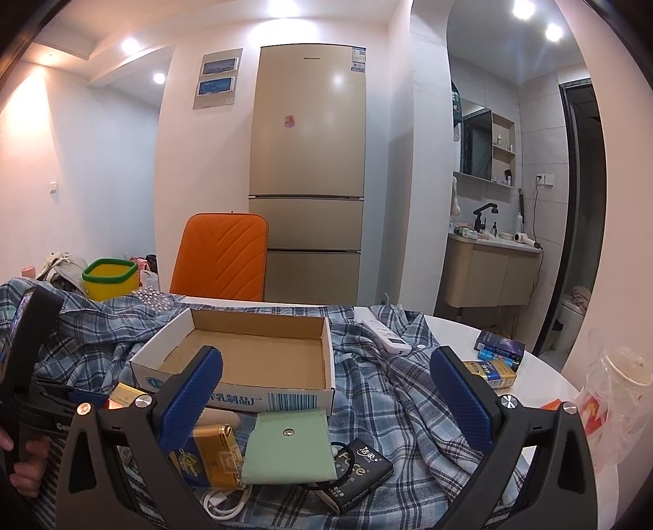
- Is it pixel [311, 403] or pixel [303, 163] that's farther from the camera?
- Probably pixel [303, 163].
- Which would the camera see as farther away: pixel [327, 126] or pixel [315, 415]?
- It's pixel [327, 126].
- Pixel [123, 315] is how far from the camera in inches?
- Its depth is about 13.0 inches.
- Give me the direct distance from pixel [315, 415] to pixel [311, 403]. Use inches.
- The distance is about 0.6 inches.
